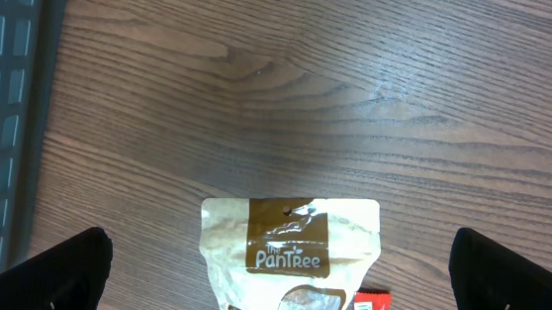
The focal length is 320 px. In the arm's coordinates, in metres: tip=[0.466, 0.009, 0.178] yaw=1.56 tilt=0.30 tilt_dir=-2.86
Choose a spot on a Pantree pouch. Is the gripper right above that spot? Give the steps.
Pantree pouch: at (290, 249)
Where the gripper would land: (293, 137)
Error right in the picture ≈ 0.000 m
Error up in the picture ≈ -0.092 m
Picture right, in the arm's axes = (cos(yaw), sin(yaw)) = (cos(1.56), sin(1.56)) = (0.011, 1.000)
Picture up, in the arm's axes = (-sin(yaw), cos(yaw)) = (-1.000, 0.011)
Move = error right × picture right + error up × picture up = 0.000 × (0.011, 1.000) + (-0.092) × (-1.000, 0.011) = (0.092, -0.001) m
Goal = tip + move = (0.466, 0.009) + (0.092, -0.001) = (0.558, 0.008) m
Distance to move = √(0.092² + (-0.001)²) = 0.092 m
Lined up (within 0.02 m)? 0.092 ≥ 0.02, so no
